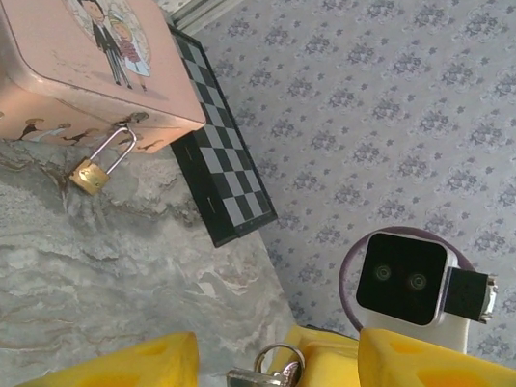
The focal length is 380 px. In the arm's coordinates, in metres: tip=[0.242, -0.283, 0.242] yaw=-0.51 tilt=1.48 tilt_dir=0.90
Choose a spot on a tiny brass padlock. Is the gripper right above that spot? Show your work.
Tiny brass padlock: pixel (87, 176)
Going straight down, the gripper lands: left of the picture
Error right in the picture ≈ -0.003 m
Error up in the picture ≈ 0.243 m
Picture right, in the arm's axes = (cos(yaw), sin(yaw)) = (cos(-0.51), sin(-0.51)) = (0.873, -0.488)
Picture up, in the arm's axes = (-sin(yaw), cos(yaw)) = (0.488, 0.873)
Move = error right × picture right + error up × picture up = -0.003 × (0.873, -0.488) + 0.243 × (0.488, 0.873) = (0.116, 0.214) m
Goal = tip + move = (0.242, -0.283) + (0.116, 0.214) = (0.358, -0.069) m
Distance to move = √(0.116² + 0.214²) = 0.243 m
Lined up (within 0.02 m)? 0.243 ≥ 0.02, so no
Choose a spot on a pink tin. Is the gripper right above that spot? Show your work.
Pink tin: pixel (67, 57)
Going straight down, the gripper lands: left of the picture
Error right in the picture ≈ -0.086 m, ignoring height (the point only appears right of the landing spot because of the viewpoint)
Error up in the picture ≈ 0.243 m
Picture right, in the arm's axes = (cos(yaw), sin(yaw)) = (cos(-0.51), sin(-0.51)) = (0.873, -0.488)
Picture up, in the arm's axes = (-sin(yaw), cos(yaw)) = (0.488, 0.873)
Move = error right × picture right + error up × picture up = -0.086 × (0.873, -0.488) + 0.243 × (0.488, 0.873) = (0.044, 0.254) m
Goal = tip + move = (0.242, -0.283) + (0.044, 0.254) = (0.286, -0.029) m
Distance to move = √(0.044² + 0.254²) = 0.258 m
Lined up (within 0.02 m)? 0.258 ≥ 0.02, so no
